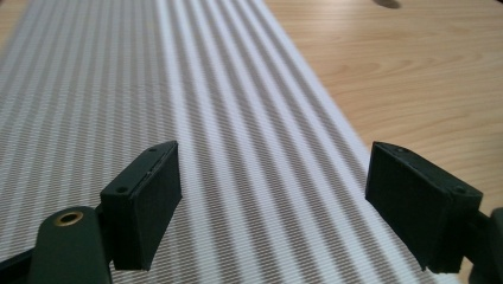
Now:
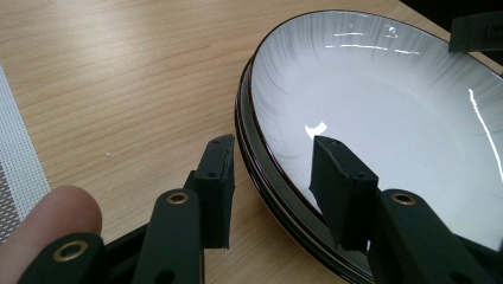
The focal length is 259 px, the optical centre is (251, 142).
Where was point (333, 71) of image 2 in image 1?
out of view
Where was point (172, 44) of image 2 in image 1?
[438, 110]
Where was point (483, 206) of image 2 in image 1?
out of view
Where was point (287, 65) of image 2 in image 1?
out of view
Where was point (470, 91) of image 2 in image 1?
out of view
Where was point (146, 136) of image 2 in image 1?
hidden
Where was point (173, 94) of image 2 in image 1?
[457, 153]
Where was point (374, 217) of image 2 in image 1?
on the gripper
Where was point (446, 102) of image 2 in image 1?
out of view
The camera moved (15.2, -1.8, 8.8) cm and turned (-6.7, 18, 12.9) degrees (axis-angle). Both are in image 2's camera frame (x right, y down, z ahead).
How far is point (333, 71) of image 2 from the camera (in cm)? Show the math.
In image 1: out of view, so can't triangulate
Depth by eye ≈ 19.8 cm
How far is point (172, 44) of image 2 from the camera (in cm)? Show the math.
In image 1: (438, 110)
Lens distortion: small
With the camera's turn undone = (438, 110) rotated by (6.7, -18, -12.9) degrees = (325, 58)
Parallax in x = 325 - 172 = 153 px
Pixels from centre = 325 - 251 = 74 px
Depth = (focal length × move right - pixels from centre × move ahead) / parallax = (259 × 15.2 - 74 × 8.8) / 153 = (3936.8 - 651.2) / 153 = 3285.6 / 153 = 21.5 cm
